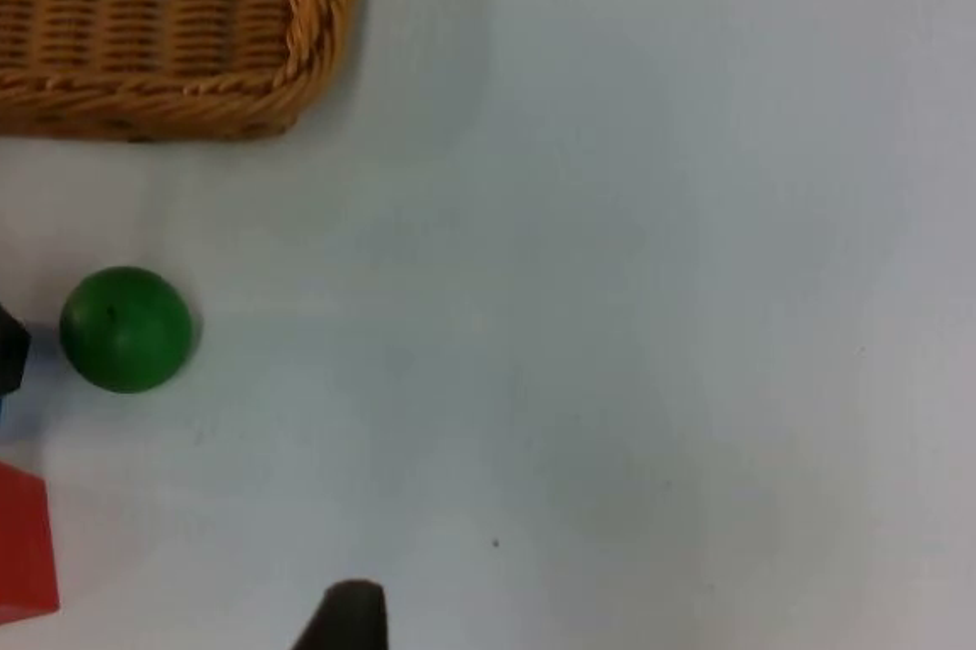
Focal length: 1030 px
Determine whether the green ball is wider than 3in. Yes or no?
no
